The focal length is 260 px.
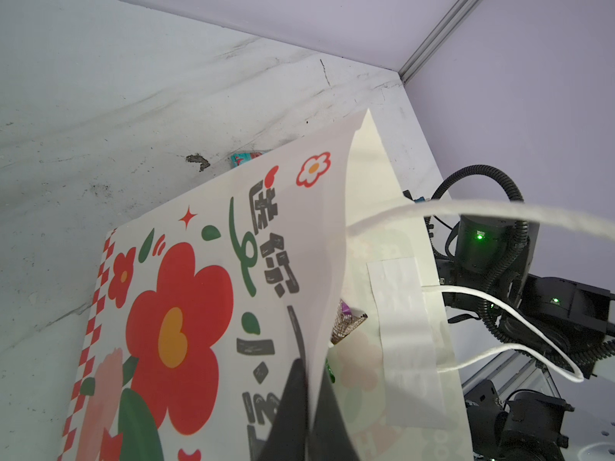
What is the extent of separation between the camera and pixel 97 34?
1.223 feet

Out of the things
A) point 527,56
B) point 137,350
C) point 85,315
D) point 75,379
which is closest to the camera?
point 137,350

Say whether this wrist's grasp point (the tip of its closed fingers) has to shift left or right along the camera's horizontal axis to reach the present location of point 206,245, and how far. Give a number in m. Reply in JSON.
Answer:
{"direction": "left", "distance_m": 0.056}

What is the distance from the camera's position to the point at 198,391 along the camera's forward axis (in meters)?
0.120

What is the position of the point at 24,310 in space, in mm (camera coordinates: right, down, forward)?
(-271, 72, 252)

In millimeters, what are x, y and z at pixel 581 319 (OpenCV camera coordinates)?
(246, 75, 231)

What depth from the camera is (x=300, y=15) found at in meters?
0.535

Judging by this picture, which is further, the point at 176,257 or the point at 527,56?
the point at 527,56

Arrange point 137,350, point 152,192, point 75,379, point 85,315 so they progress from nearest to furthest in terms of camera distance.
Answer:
point 137,350, point 75,379, point 85,315, point 152,192

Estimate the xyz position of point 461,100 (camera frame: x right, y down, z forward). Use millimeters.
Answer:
(396, -314, 658)

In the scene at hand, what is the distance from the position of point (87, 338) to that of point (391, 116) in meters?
0.685

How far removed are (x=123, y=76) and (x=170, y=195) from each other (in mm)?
182

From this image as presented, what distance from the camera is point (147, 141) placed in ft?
1.167

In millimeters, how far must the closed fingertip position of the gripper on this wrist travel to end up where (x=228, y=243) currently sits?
70

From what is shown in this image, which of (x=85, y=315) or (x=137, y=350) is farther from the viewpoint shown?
(x=85, y=315)

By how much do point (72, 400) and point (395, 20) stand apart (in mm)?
830

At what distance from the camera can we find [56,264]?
0.898 ft

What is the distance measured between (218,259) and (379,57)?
29.77 inches

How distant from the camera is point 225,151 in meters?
0.405

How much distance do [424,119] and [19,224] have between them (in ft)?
2.773

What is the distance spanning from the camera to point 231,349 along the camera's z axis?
113 mm

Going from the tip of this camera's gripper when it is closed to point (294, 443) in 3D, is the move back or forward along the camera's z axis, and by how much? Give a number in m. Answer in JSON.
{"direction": "back", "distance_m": 0.034}

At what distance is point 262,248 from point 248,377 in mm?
48

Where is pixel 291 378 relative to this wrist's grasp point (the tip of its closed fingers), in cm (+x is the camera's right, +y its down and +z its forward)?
(-0.5, -0.5, -1.1)

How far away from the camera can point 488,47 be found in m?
0.594

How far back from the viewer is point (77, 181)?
305 mm

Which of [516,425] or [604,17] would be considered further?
[604,17]
